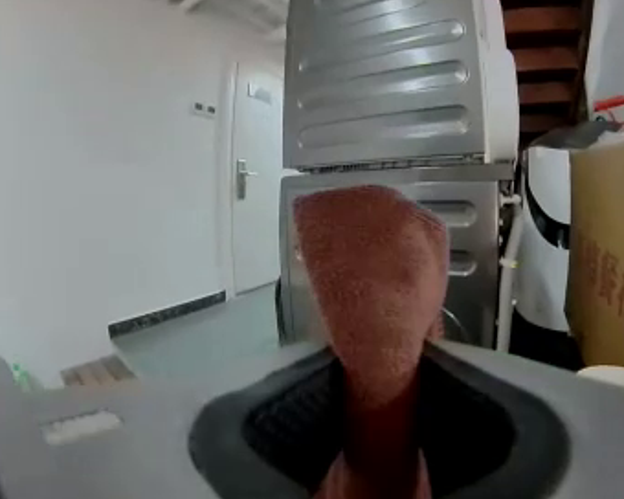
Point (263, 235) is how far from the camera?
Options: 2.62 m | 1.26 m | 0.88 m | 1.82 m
2.62 m
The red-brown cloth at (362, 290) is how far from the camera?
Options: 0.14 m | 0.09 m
0.09 m
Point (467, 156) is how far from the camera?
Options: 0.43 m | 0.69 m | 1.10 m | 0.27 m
0.43 m
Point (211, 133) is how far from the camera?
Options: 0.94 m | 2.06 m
2.06 m
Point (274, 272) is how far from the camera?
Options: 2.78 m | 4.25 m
2.78 m
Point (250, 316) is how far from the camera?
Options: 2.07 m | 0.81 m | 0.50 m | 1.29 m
2.07 m
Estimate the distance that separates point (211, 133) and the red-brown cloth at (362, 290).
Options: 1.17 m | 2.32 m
2.32 m
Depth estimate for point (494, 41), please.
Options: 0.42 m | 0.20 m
0.42 m
